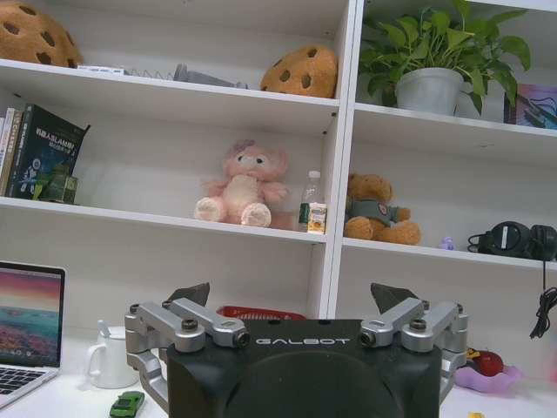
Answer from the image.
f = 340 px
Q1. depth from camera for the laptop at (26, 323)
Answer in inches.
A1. around 25.8 inches

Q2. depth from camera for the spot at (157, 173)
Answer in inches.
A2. around 41.9 inches

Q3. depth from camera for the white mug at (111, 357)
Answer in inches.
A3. around 25.0 inches

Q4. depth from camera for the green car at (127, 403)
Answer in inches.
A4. around 21.4 inches

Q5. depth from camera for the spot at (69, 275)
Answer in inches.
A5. around 39.8 inches

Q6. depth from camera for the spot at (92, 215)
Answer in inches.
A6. around 31.9 inches

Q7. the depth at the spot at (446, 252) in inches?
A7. around 32.7 inches

